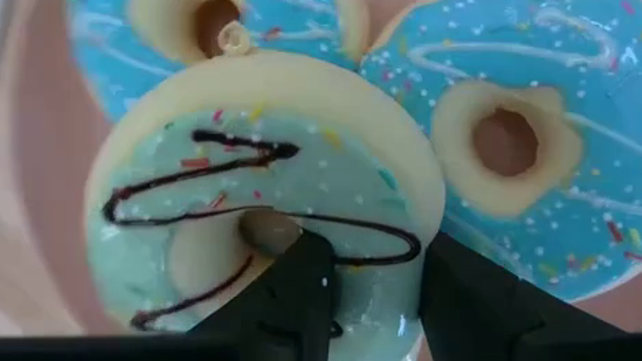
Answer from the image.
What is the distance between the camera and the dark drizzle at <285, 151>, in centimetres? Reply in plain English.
Looks like 8.3 centimetres.
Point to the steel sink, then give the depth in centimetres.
No steel sink in view, so I can't say.
